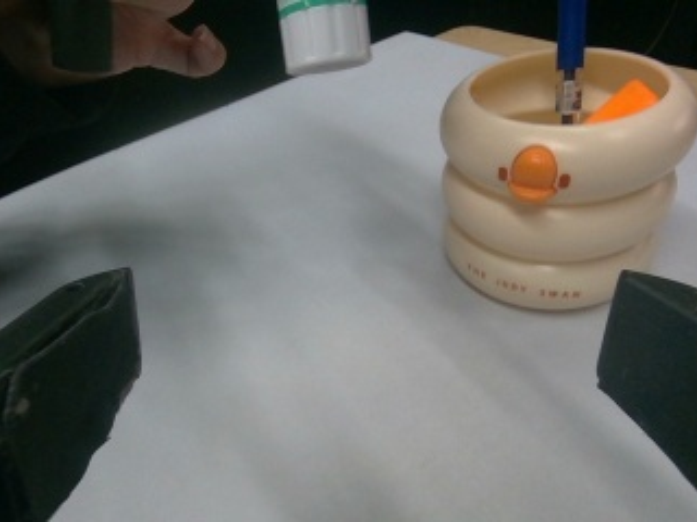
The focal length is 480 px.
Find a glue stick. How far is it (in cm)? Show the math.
Pixel: (325, 25)
Edge pixels: (282, 38), (367, 32)
Span in the image = sqrt((367 - 282)**2 + (38 - 32)**2) = 85 px
Physical span ~ 2.4 cm
Depth = focal length * physical span / span in the image = 480 * 2.4 / 85 = 13.6 cm
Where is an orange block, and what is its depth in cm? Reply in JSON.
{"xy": [637, 96], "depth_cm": 19.9}
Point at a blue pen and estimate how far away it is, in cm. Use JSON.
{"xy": [569, 61], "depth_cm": 22.2}
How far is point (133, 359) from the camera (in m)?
0.083
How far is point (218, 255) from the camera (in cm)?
32.3
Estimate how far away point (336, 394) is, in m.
0.225
